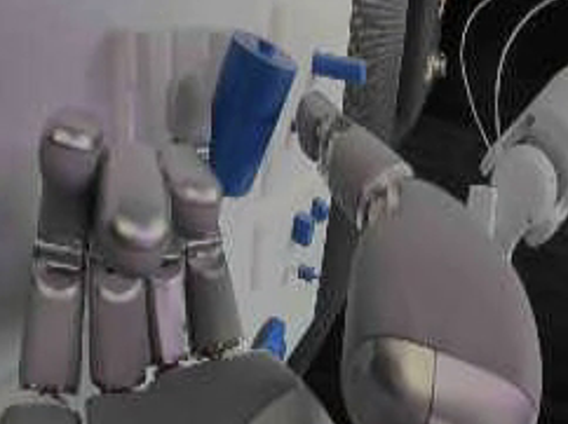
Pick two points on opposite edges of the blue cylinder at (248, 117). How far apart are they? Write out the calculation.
True size ≈ 3.0 cm
Opposite edges: (212, 104), (274, 127)
Size in pixels = √((274 − 212)² + (127 − 104)²) = 66 px
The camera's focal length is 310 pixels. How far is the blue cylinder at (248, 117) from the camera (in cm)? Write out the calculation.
Depth = focal length × true size / size in pixels = 310 × 3.0 / 66 = 14.1 cm
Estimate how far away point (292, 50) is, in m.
0.222
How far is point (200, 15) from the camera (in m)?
0.147
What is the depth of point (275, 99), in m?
0.136
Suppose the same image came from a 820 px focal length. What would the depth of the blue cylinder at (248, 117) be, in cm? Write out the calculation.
Depth = focal length × true size / size in pixels = 820 × 3.0 / 66 = 37.3 cm
